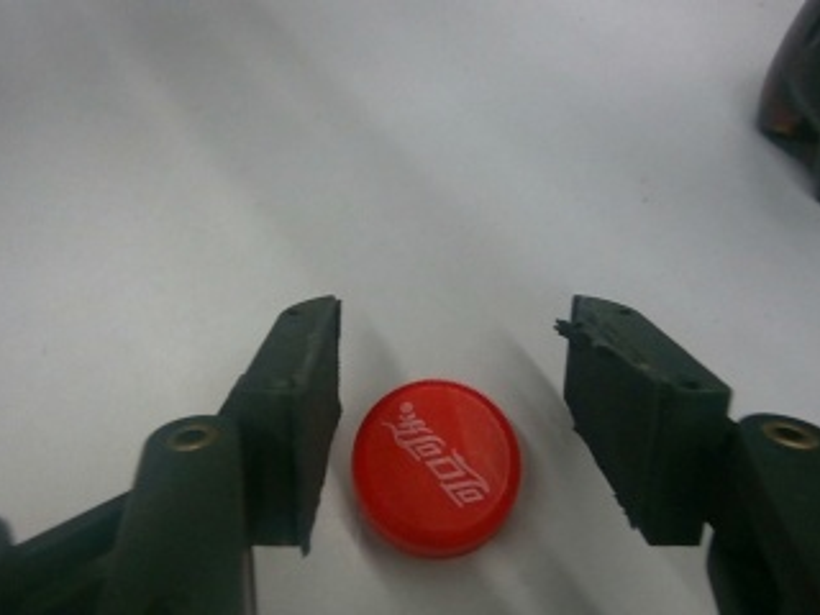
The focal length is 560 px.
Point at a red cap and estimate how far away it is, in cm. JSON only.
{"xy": [436, 459], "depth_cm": 9.2}
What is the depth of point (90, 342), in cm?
11.8
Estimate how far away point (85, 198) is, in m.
0.138
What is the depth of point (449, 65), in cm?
15.7
